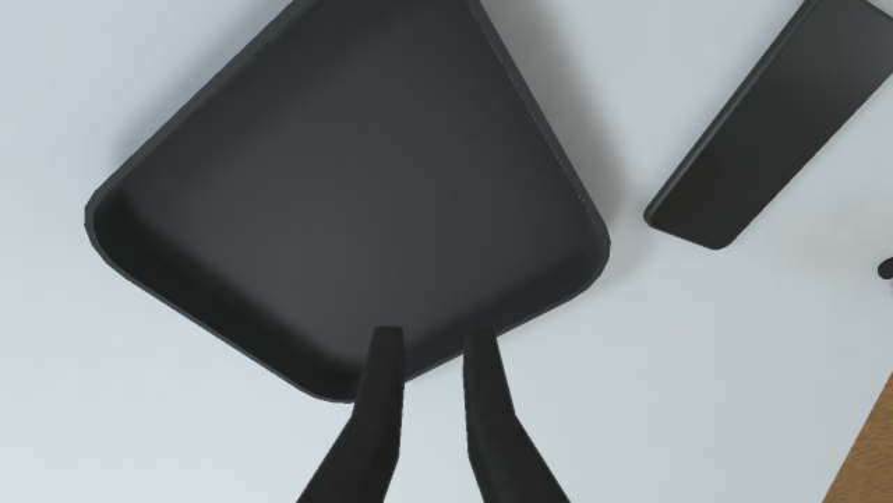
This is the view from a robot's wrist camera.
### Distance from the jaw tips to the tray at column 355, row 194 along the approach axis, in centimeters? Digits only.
14.0

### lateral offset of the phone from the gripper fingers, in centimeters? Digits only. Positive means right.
18.9

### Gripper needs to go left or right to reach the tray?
left

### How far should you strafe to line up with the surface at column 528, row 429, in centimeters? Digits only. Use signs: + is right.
8.8

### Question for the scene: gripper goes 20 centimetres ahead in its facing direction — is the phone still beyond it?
No

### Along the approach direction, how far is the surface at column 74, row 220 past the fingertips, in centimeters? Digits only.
13.8

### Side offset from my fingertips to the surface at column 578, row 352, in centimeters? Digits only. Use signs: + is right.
11.7

